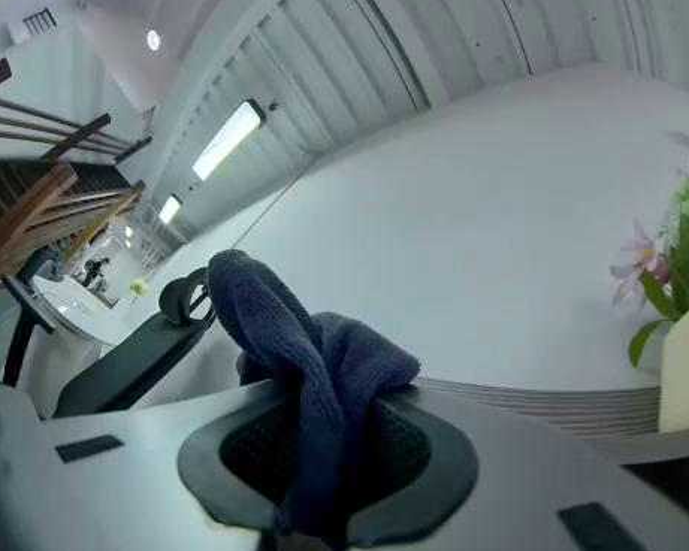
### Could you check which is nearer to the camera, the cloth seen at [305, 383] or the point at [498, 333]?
the cloth seen at [305, 383]

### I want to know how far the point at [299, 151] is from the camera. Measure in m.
2.056 metres

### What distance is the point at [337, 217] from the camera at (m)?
0.721 metres

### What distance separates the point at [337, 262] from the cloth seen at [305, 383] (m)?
0.454 metres

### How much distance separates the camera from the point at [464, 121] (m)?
0.776 metres

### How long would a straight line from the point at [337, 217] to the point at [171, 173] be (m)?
3.935 metres

